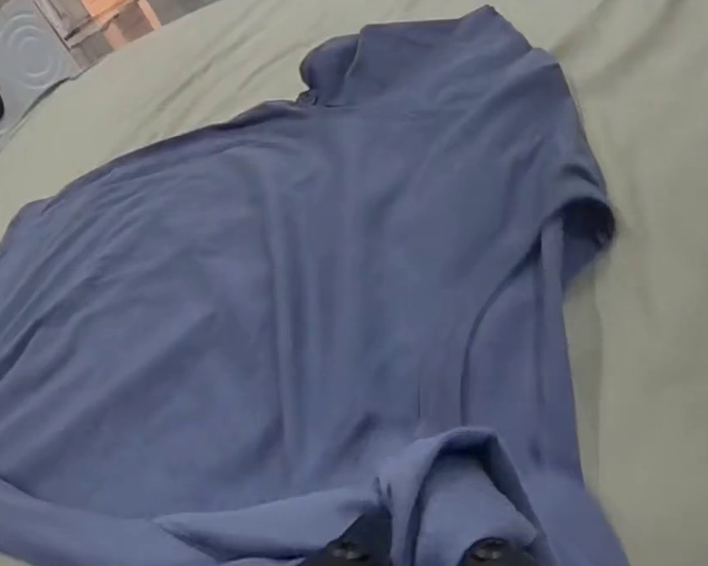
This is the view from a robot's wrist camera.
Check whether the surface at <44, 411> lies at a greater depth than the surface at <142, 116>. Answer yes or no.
No
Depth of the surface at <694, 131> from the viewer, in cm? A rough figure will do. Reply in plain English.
The surface at <694, 131> sits 25 cm from the camera.
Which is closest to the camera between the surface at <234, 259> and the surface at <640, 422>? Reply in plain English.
Weighing the surface at <234, 259> against the surface at <640, 422> for camera distance, the nearer is the surface at <640, 422>.
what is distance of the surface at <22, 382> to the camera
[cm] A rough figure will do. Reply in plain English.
In this image, the depth of the surface at <22, 382> is roughly 33 cm.
